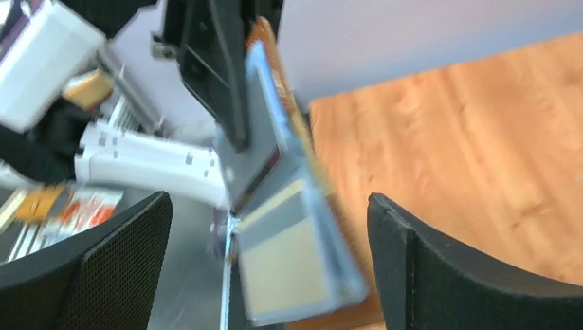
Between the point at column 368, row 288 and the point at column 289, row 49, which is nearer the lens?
the point at column 368, row 288
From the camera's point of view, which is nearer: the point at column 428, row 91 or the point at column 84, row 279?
the point at column 84, row 279
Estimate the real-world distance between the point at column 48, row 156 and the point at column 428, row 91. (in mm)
592 millimetres
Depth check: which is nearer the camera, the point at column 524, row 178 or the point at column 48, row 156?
the point at column 48, row 156
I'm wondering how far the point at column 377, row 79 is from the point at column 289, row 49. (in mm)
186 millimetres
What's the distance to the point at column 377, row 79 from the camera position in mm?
799 millimetres
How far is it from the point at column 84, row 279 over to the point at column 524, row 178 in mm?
600 millimetres
